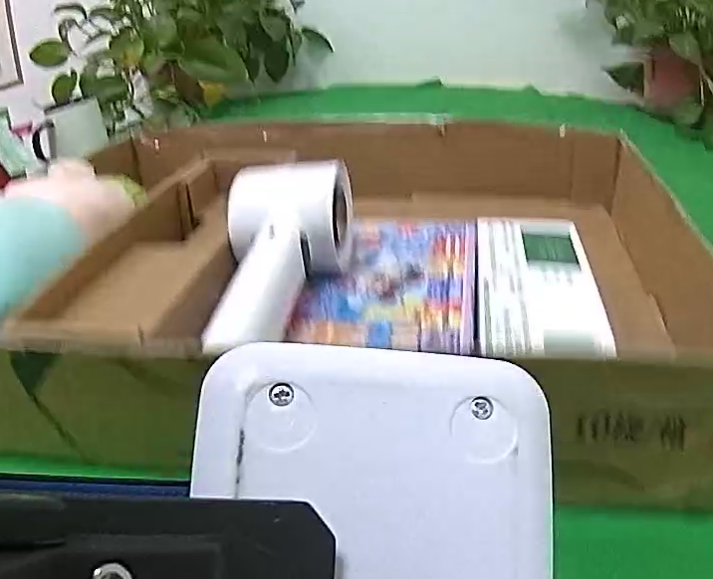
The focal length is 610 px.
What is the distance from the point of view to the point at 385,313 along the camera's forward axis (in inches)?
12.64

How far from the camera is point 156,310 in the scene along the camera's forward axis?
12.17 inches

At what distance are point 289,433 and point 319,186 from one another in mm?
243

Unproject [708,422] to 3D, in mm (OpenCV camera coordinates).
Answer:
(148, 49, 222)

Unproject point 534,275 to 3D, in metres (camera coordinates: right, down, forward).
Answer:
(0.101, -0.011, 0.341)

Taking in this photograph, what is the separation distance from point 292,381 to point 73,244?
294mm

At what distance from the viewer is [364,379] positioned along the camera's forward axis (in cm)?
10.9

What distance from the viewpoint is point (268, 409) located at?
0.105 m

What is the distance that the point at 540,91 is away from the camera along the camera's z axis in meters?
1.298

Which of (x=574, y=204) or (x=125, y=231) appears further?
(x=574, y=204)

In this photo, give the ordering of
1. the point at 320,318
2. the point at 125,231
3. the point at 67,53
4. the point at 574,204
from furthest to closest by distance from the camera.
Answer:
the point at 67,53
the point at 574,204
the point at 125,231
the point at 320,318

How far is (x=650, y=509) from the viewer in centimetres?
24.8

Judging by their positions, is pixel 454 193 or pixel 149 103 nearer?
pixel 454 193

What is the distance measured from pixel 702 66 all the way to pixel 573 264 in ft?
2.793

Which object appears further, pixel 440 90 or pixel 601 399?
pixel 440 90

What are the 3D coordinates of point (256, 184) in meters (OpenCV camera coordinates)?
(-0.055, -0.060, 0.339)

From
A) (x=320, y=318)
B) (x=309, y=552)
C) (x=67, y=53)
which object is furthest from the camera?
(x=67, y=53)

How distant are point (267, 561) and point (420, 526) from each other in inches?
1.24

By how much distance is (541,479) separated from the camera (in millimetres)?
103

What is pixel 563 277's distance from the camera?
0.337m

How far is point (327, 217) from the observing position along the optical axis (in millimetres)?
322

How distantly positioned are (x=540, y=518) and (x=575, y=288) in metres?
0.245

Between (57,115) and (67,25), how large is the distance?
2.101 ft
